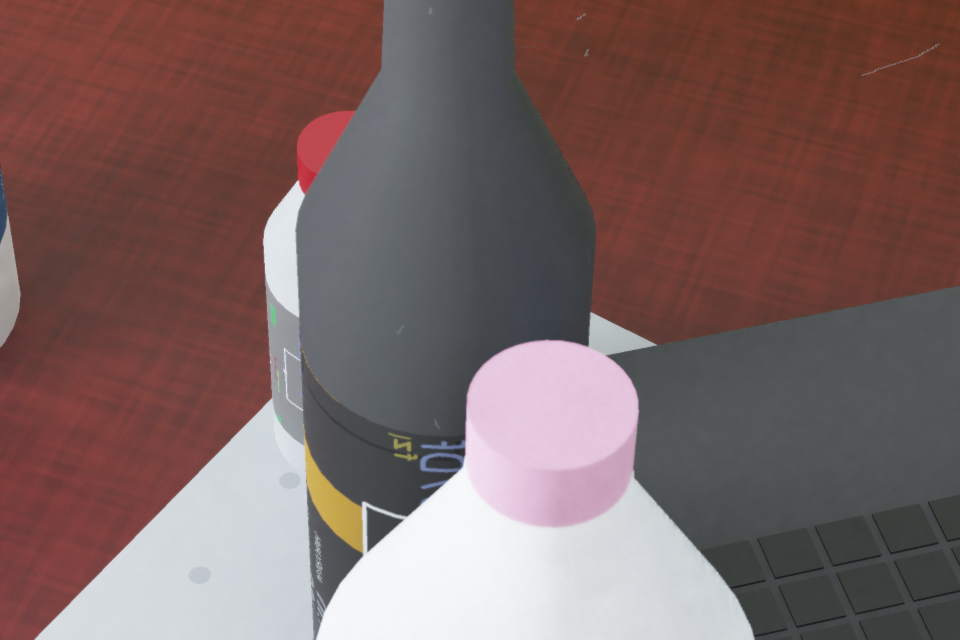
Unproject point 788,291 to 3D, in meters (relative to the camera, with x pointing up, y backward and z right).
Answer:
(0.010, -0.914, 0.106)

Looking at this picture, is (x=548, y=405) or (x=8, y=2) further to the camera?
(x=8, y=2)

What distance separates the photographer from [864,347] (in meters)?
0.880

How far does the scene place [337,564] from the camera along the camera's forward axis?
72.8 centimetres

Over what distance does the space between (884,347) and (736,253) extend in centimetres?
7.2

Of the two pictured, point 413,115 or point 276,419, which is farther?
point 276,419

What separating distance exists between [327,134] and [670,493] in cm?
16.2

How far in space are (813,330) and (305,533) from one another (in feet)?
0.606

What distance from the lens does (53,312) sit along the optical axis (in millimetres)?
901

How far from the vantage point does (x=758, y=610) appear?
80.4 centimetres

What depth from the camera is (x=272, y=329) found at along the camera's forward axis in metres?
0.819

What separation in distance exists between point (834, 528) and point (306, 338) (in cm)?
22.3

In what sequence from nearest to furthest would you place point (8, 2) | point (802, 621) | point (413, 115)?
1. point (413, 115)
2. point (802, 621)
3. point (8, 2)

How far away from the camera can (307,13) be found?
39.72 inches

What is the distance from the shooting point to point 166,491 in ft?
2.783

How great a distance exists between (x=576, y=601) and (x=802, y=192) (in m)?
0.493

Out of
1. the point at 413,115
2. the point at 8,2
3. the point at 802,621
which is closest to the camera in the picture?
the point at 413,115

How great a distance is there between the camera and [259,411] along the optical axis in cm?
87.2

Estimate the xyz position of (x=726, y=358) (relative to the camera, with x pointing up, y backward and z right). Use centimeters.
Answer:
(-1.3, -87.6, 8.1)

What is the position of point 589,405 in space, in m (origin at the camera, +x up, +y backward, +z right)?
(-0.015, -0.463, 0.019)

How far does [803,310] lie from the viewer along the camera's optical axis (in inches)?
35.74

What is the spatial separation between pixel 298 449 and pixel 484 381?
1.265 ft
